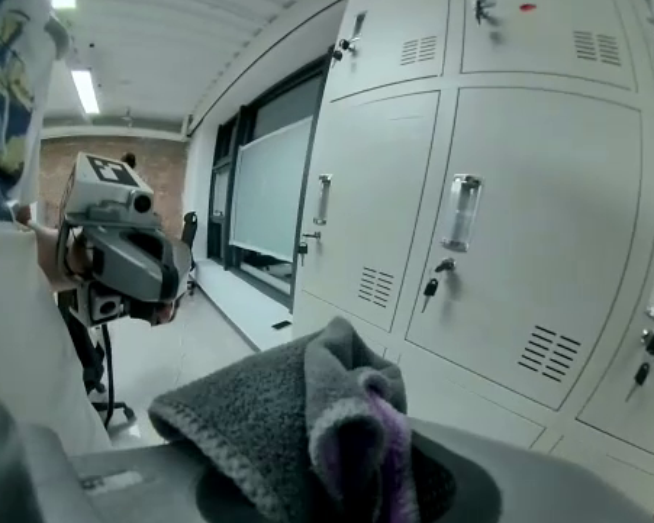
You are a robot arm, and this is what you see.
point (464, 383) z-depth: 0.26 meters
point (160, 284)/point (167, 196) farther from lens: Point (167, 196)
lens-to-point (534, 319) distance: 0.20 meters
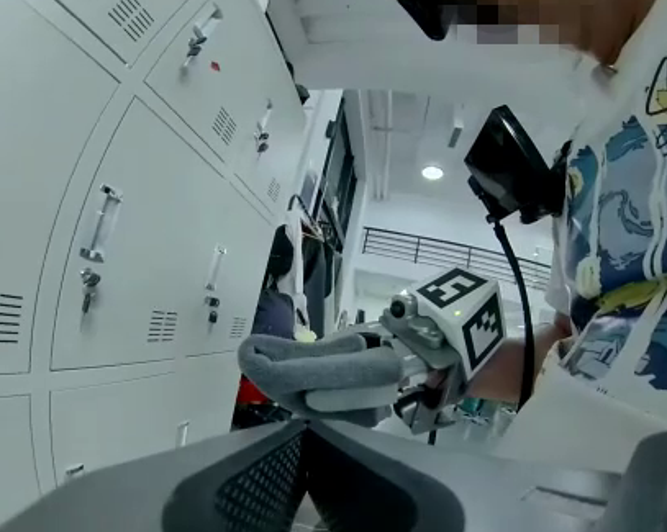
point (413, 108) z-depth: 4.50 meters
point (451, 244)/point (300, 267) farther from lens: Point (451, 244)
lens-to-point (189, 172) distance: 0.42 meters
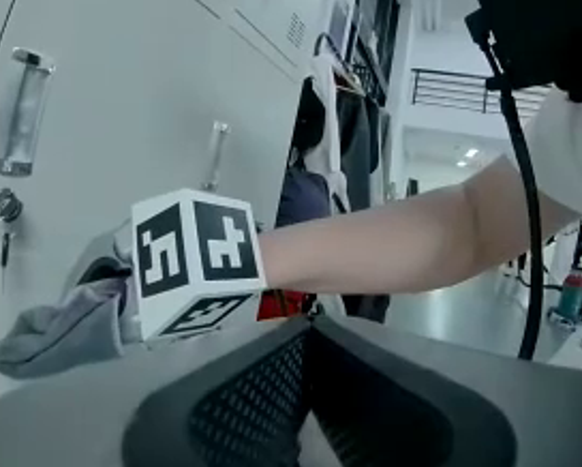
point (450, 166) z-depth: 6.15 meters
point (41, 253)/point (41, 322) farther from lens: Point (41, 253)
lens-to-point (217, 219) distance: 0.22 meters
